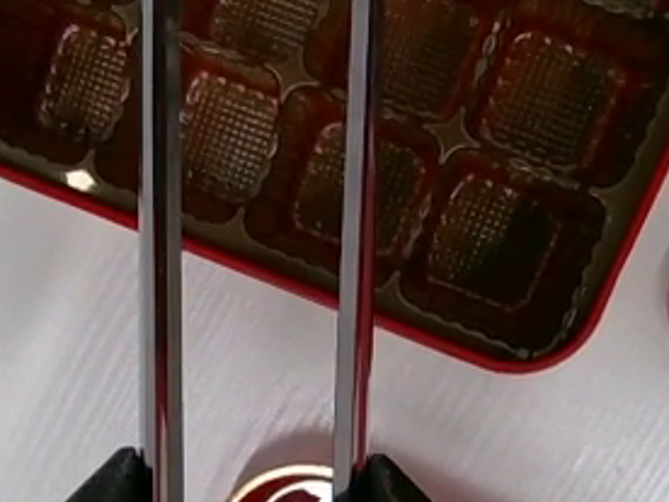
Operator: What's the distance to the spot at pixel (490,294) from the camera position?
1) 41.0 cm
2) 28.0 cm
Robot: 2
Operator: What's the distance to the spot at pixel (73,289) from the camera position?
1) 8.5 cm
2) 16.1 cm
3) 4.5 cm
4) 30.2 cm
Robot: 4
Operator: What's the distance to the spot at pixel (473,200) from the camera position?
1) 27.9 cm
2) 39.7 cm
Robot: 1
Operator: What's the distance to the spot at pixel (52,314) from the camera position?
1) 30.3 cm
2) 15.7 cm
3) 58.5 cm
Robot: 1
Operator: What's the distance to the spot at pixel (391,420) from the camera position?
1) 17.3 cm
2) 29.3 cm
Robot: 2
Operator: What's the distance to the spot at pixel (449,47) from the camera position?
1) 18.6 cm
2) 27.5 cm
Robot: 2
